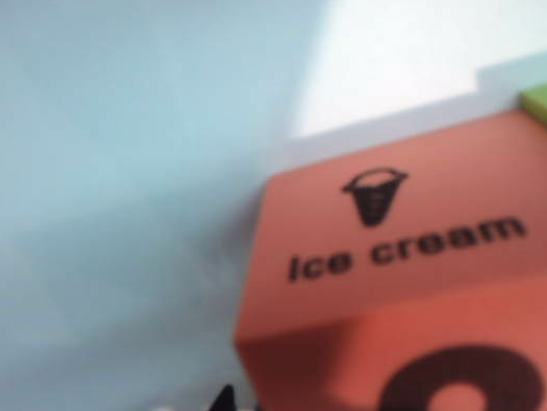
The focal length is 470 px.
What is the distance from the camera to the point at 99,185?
105 mm

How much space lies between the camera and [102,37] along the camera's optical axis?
91 mm

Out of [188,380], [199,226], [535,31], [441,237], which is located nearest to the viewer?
[441,237]

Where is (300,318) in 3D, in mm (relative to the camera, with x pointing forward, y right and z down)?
(56, 3, 13)

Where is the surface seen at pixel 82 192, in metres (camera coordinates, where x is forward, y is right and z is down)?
(0.106, -0.042, -0.003)

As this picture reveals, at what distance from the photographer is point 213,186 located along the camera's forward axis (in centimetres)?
10.3

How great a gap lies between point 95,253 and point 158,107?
1.55 inches

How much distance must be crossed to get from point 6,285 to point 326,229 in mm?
88

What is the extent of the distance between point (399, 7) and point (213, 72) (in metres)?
0.036

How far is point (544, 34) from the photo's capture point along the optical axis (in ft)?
0.275

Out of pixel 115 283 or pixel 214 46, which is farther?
pixel 115 283

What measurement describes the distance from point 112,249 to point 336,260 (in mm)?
67

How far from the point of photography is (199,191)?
0.339 feet

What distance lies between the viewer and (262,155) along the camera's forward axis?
0.099 metres

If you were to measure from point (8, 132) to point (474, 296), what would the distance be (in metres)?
0.094

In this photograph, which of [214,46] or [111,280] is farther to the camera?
[111,280]

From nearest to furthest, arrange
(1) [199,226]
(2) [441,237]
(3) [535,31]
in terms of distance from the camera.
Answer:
(2) [441,237], (3) [535,31], (1) [199,226]

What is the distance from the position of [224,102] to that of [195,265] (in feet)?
0.131

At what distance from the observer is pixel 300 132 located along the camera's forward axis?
0.314ft

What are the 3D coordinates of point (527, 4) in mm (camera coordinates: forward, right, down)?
(82, 44, -35)

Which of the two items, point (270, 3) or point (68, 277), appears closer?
point (270, 3)

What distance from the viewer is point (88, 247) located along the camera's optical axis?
11.2 centimetres

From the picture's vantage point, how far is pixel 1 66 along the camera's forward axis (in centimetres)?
9.5
